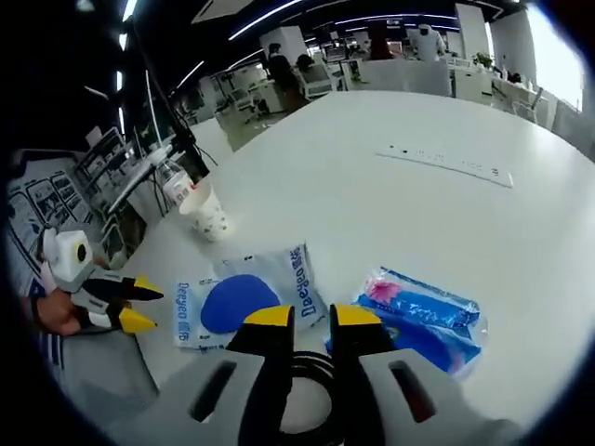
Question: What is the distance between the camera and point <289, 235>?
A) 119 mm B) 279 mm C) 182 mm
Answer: B) 279 mm

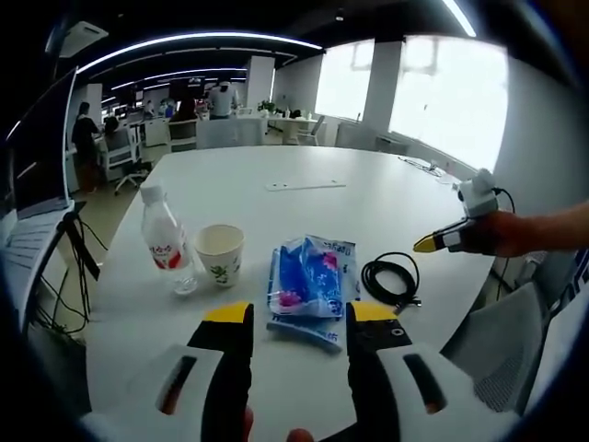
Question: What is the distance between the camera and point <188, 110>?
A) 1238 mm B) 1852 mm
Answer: B) 1852 mm

